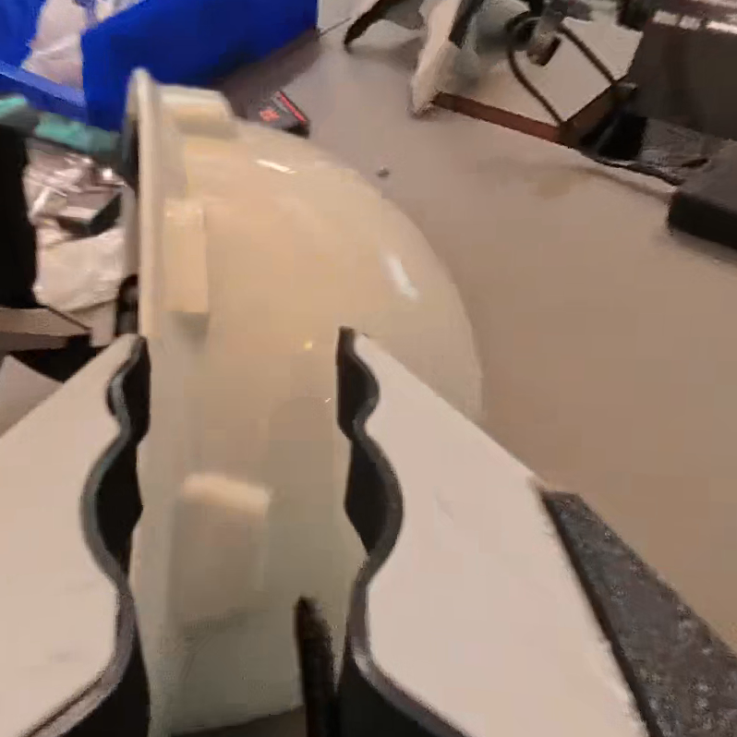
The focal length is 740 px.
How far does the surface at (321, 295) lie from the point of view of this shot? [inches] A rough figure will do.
Approximately 8 inches
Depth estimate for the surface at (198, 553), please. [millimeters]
Approximately 174 millimeters
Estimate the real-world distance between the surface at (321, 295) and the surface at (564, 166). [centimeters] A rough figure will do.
Approximately 41 centimeters
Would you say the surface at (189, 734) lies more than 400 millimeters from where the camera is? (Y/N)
N
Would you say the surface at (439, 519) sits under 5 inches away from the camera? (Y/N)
Y
